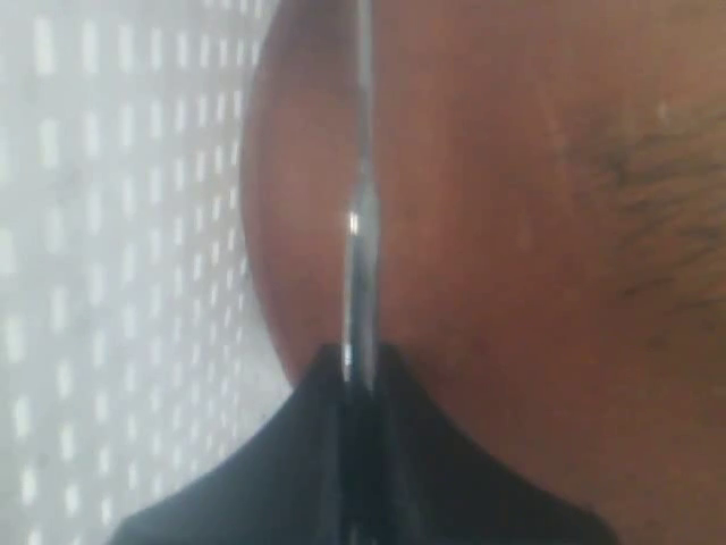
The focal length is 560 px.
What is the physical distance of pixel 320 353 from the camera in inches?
4.33

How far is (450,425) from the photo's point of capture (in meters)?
0.084

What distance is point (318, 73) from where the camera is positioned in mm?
123

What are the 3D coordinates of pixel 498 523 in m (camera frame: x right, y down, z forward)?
(0.013, 0.027, 0.055)

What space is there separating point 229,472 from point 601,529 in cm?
4.2

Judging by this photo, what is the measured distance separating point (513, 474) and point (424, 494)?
1.4cm

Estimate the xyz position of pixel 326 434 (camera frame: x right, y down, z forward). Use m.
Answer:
(-0.005, 0.026, 0.079)

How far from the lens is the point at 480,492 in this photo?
6.3 cm

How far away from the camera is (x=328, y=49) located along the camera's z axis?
0.122 m

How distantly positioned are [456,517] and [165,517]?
0.095ft

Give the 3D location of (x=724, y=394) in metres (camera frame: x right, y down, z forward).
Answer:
(0.067, 0.027, 0.105)

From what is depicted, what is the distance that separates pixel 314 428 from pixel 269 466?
1.2 centimetres

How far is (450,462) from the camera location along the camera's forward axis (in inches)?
2.83

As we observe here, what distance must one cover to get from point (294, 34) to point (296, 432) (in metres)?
0.084

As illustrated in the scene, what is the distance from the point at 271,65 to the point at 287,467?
0.289ft

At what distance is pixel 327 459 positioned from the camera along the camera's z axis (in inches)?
2.83

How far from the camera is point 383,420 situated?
0.085 metres

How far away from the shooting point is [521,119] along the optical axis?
11.1 cm
